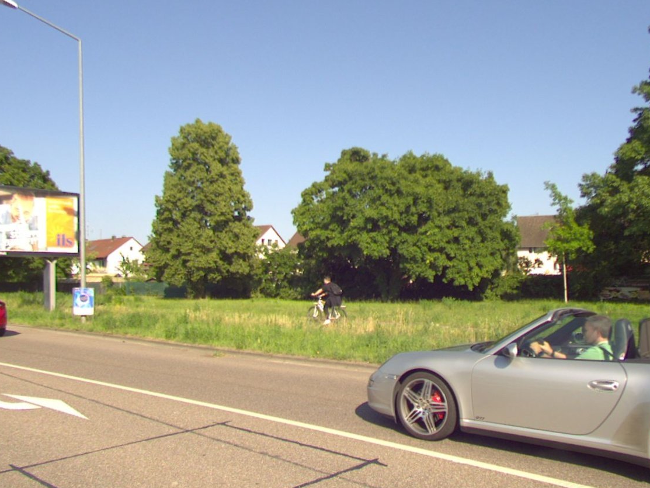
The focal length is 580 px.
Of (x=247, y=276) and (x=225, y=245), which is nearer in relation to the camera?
(x=225, y=245)

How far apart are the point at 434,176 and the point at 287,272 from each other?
1871 centimetres

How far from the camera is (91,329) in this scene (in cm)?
1733

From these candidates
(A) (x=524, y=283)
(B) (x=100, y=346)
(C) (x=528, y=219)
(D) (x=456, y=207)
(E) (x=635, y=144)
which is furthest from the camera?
(C) (x=528, y=219)

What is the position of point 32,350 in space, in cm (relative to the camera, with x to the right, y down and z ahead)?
(-674, 240, 1340)

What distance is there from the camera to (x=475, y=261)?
119 ft

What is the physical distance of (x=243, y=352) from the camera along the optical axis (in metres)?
12.6

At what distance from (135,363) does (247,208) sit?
39520 mm

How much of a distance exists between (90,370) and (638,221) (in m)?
36.2

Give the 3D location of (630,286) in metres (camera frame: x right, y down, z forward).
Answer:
(22.17, 2.97, 42.03)

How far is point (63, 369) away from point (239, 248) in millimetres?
37408

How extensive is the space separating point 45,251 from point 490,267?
2543 centimetres

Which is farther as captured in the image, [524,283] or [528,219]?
[528,219]

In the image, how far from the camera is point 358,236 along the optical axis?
118 ft

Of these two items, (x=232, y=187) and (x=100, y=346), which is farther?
(x=232, y=187)

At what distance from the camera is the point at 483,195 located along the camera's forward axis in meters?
36.8

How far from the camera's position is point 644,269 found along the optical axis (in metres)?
42.4

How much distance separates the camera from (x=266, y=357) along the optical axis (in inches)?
473

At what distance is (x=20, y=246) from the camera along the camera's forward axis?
80.5ft

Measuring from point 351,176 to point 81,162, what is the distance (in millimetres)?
20608

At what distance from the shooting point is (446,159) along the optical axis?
41111 mm

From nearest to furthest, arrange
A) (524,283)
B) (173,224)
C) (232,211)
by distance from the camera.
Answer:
1. (524,283)
2. (232,211)
3. (173,224)

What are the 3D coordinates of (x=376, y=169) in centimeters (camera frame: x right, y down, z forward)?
(328, -462, 3735)
